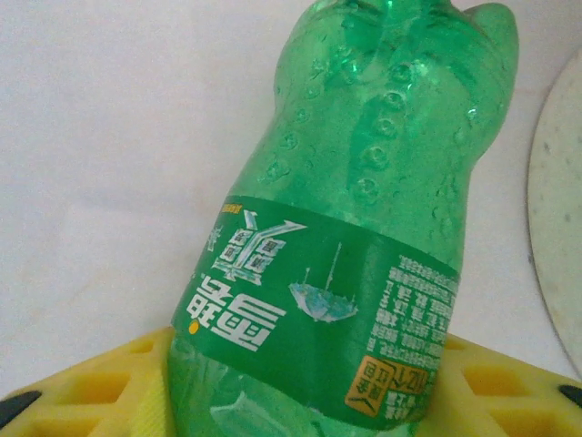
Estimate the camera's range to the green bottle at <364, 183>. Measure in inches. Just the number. 2.7
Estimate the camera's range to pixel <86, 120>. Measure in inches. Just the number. 4.8
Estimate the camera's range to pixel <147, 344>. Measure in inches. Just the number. 3.3
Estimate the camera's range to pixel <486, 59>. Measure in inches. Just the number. 3.0
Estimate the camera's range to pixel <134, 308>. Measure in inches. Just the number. 4.5
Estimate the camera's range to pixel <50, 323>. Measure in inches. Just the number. 4.4
